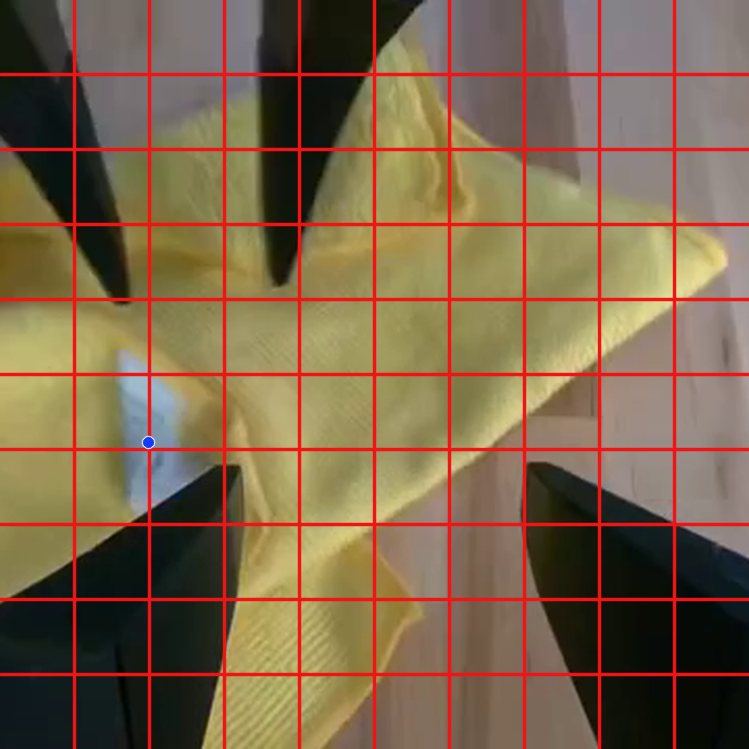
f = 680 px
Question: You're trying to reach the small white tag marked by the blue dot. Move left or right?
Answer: left

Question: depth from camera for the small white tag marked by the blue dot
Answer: It's roughly 158mm from the lens.

